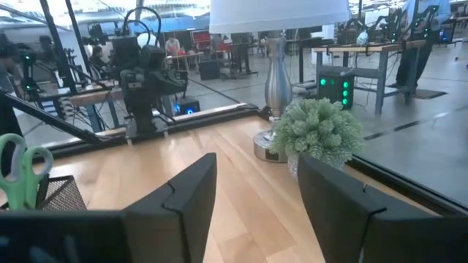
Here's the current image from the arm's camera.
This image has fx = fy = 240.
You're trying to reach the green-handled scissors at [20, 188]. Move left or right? left
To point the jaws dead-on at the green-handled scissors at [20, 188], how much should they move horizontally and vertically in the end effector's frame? 28.3 centimeters to the left; 11.7 centimeters down.
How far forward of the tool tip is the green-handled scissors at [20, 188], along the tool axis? Approx. 15.6 centimeters.
